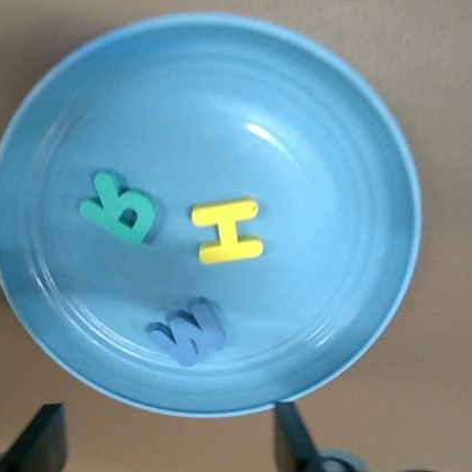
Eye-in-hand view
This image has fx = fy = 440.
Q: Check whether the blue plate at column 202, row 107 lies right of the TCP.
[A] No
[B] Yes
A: [B]
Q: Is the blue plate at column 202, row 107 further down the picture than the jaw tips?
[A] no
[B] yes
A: [A]
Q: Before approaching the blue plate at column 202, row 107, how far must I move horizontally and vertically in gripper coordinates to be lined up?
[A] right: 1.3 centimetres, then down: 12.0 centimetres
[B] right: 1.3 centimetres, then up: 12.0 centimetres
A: [B]
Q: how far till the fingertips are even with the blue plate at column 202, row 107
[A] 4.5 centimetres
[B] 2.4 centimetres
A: [A]
